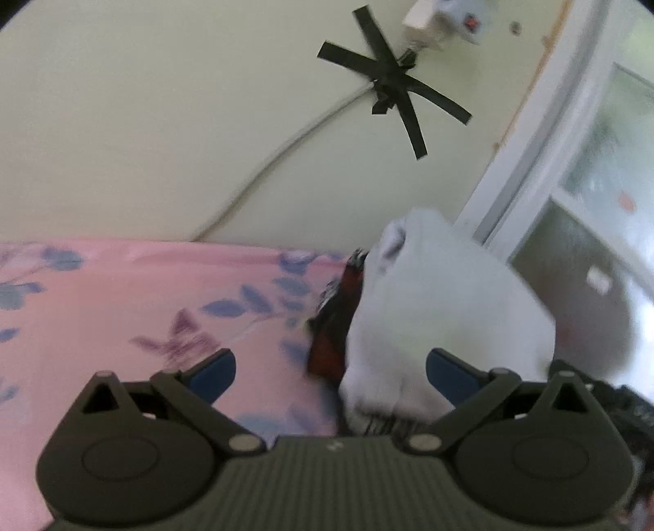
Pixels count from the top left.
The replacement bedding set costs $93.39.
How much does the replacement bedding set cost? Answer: The replacement bedding set costs $93.39.
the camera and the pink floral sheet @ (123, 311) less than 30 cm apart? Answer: yes
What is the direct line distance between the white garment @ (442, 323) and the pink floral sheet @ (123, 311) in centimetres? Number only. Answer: 23.5
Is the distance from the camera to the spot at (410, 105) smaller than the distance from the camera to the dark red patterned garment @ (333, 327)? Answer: no
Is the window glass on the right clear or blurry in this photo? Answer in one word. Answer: Blurry
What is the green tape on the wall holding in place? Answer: The tape on the wall is black, not green, and it is holding a cable.
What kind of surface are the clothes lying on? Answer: They are lying on a pink sheet with a leaf and flower pattern.
